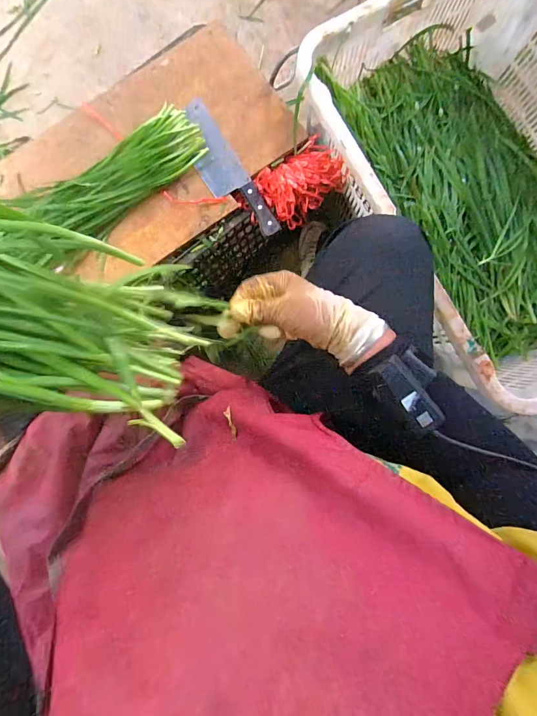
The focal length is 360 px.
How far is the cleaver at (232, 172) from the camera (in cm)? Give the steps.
Edge pixels: (185, 107), (267, 237)
Real size ≈ 26.2 cm
Size in the image = sqrt((267 - 185)^2 + (237 - 107)^2) = 154 px
Depth = focal length * real size / size in the image = 360 * 26.2 / 154 = 61.2 cm
